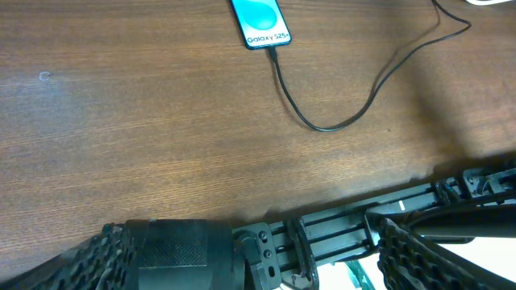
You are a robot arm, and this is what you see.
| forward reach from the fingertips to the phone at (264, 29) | 37.0cm. |
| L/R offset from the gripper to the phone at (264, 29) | 0.8cm right. |
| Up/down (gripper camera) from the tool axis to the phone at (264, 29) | Up. |
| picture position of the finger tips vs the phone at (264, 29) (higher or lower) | Lower. |
